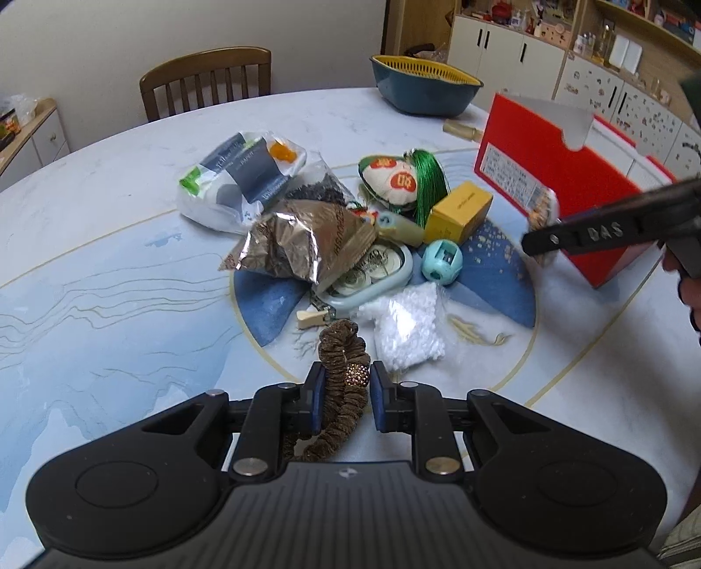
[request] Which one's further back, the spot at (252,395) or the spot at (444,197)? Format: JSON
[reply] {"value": "spot at (444,197)"}
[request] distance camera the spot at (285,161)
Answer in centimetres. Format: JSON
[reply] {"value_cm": 29.1}
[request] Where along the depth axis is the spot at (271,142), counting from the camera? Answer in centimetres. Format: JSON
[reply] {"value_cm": 27.3}
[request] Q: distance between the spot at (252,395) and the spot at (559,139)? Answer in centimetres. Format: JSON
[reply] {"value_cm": 33.7}
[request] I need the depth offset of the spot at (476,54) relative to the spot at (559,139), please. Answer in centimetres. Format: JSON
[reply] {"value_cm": 159.9}
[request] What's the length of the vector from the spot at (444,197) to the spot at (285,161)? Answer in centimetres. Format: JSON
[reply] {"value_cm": 15.3}
